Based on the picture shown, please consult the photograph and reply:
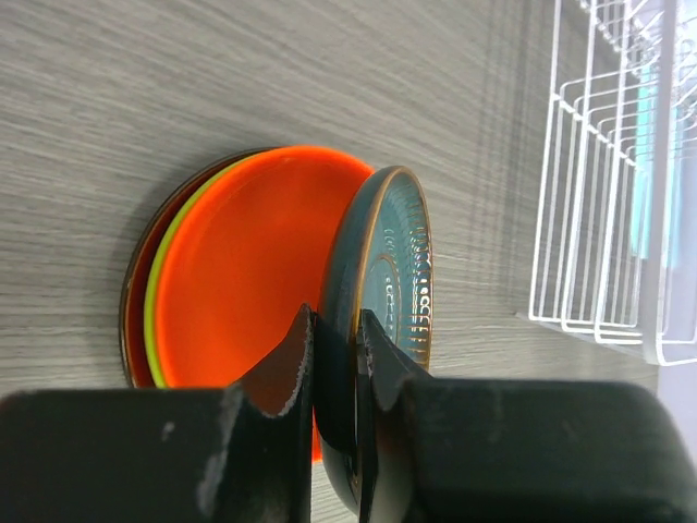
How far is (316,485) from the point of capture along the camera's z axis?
24.2 centimetres

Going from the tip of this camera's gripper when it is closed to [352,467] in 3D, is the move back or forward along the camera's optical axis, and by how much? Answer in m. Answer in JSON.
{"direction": "back", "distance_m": 0.037}

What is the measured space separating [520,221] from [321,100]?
0.740ft

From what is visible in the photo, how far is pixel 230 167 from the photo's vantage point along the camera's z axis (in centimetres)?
18.0

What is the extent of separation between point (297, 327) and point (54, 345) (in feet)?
0.35

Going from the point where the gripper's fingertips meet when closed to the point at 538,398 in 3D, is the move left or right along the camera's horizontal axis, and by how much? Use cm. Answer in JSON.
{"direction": "right", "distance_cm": 1.9}

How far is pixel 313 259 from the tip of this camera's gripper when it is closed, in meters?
0.08

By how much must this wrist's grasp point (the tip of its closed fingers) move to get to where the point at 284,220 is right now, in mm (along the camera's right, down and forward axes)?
(-28, -39, 60)

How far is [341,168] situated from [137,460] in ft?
0.64

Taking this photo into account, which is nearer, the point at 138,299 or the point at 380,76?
the point at 138,299

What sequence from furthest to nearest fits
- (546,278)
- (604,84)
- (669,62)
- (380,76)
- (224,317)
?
(604,84) > (546,278) > (669,62) > (380,76) > (224,317)

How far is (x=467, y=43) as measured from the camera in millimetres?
325

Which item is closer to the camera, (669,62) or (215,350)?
(215,350)

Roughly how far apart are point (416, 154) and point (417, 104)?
3.4cm

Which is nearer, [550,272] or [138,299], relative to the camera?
[138,299]

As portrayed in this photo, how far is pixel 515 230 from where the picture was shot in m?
0.38

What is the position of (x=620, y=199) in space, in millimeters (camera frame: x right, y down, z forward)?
(343, -81, 536)

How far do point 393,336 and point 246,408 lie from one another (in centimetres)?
18.1

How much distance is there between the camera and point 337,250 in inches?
5.07

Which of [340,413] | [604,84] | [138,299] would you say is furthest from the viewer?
[604,84]

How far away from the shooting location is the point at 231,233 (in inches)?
7.51

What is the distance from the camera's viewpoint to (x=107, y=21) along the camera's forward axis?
170 mm

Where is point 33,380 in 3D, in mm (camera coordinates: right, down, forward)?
(-118, 44, 158)

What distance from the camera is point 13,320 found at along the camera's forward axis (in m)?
0.15

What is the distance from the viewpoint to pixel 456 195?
0.32m

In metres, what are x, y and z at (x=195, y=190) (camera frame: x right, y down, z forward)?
(-0.067, -0.032, 0.186)

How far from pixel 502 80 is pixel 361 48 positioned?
16.0cm
